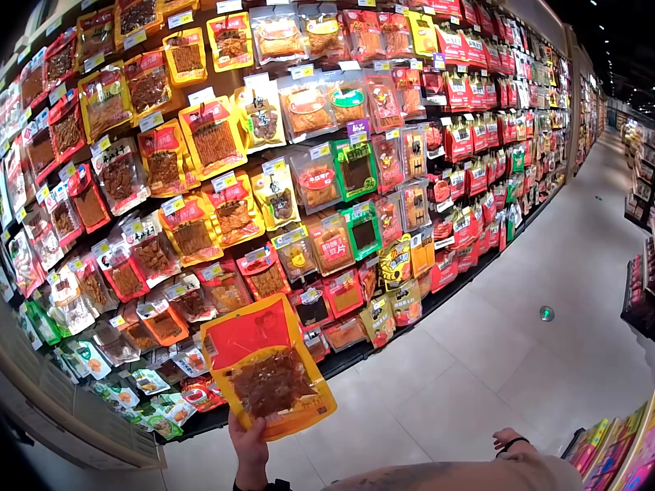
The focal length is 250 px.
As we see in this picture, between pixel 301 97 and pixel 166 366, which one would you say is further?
pixel 166 366

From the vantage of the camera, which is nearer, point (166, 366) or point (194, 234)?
point (194, 234)

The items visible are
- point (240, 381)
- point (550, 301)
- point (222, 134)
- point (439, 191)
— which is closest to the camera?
point (240, 381)

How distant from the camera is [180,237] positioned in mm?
823

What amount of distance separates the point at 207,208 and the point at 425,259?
4.108ft

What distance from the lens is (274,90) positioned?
0.726 metres

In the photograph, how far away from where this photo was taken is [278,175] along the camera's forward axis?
36.15 inches

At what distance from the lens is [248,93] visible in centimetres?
69.9

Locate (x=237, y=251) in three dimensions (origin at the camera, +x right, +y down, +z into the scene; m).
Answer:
(-0.360, 0.024, 0.959)

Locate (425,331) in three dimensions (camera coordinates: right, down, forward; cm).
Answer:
(68.6, 61.6, 161.7)

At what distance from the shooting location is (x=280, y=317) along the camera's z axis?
41.8 centimetres

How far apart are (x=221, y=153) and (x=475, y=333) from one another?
1.800 metres

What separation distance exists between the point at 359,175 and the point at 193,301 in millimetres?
890

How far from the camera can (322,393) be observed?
395 mm

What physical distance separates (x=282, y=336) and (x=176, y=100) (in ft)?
2.562

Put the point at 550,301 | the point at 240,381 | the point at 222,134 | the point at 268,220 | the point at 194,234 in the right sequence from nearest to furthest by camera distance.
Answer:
the point at 240,381
the point at 222,134
the point at 194,234
the point at 268,220
the point at 550,301

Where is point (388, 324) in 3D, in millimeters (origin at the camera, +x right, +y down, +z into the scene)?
(395, 515, 1549)

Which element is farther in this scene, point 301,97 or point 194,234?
point 194,234

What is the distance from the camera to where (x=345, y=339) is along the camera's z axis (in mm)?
1483

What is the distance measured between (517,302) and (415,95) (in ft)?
5.732

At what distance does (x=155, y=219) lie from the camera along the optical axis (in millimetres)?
732

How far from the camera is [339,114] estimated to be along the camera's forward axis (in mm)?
858

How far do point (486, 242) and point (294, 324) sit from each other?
2.111m
